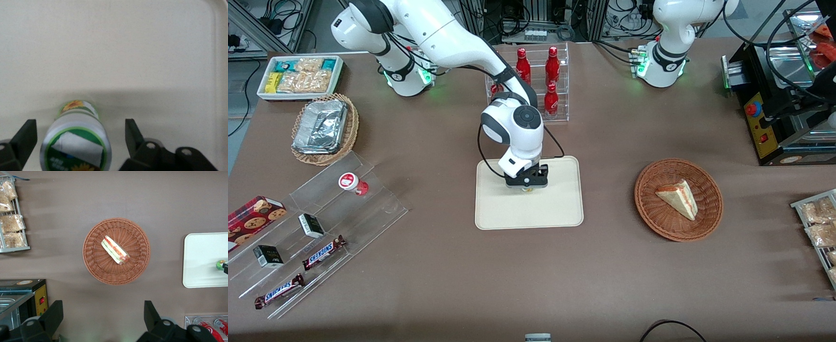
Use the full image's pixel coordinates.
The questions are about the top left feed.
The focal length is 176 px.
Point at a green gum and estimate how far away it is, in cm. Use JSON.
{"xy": [76, 139], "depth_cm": 13.2}
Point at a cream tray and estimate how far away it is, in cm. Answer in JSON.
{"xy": [81, 44], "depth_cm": 21.8}
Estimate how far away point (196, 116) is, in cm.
22.6
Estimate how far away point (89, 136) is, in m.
0.132
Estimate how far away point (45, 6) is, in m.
0.216
